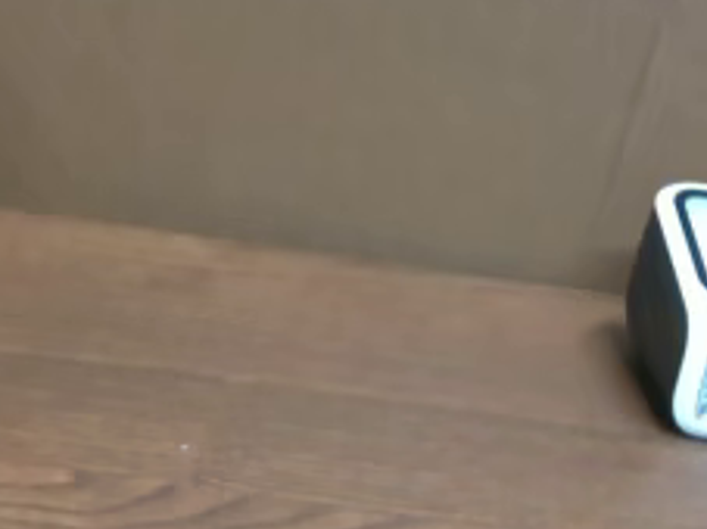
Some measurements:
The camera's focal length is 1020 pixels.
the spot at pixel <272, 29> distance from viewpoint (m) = 0.585
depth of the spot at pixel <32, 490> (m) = 0.374
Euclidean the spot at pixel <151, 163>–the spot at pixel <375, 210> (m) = 0.139
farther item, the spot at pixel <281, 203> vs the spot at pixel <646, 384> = spot at pixel <281, 203>
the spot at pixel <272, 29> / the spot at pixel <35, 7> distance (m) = 0.135
